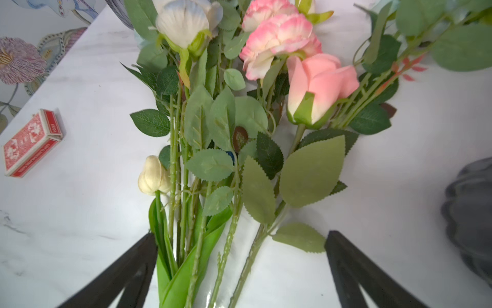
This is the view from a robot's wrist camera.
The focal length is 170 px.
The width across the large leaf seen at <311, 170> works out to 6 cm.
A gripper closing on the pink rose seen at <318, 76> needs an opening of about 6 cm.
The pink rose seen at <318, 76> has a depth from the camera of 14 cm.
